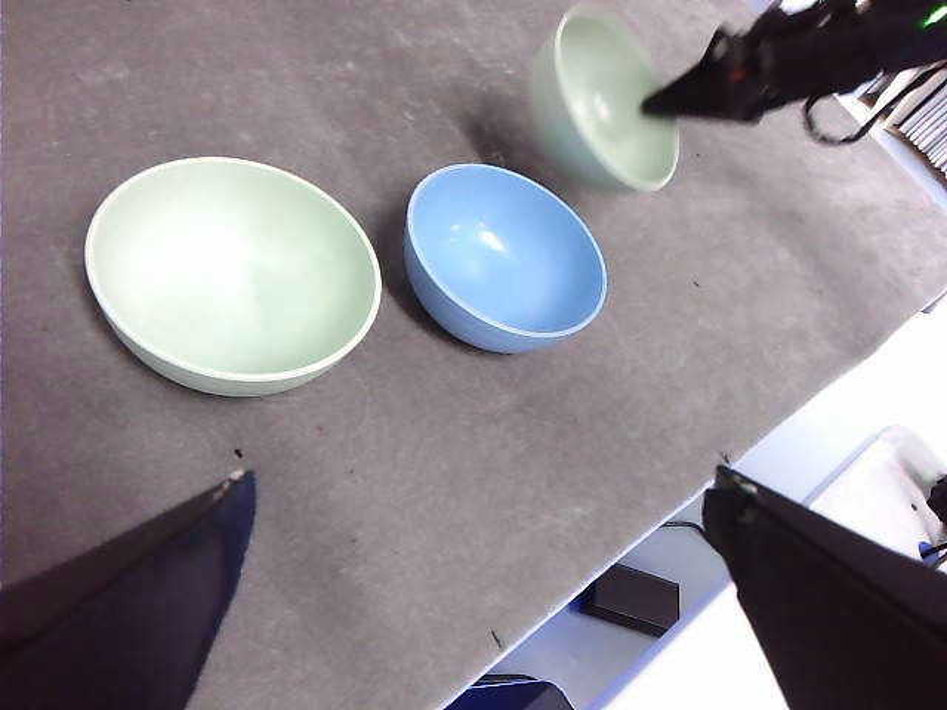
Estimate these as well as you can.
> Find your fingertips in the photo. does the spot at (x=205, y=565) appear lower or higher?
Lower
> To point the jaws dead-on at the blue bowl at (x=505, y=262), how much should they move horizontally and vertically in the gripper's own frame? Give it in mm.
Right by 15 mm, then down by 32 mm
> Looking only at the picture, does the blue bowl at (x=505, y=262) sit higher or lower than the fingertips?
Higher
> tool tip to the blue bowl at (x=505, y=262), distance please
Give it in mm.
Approx. 355 mm
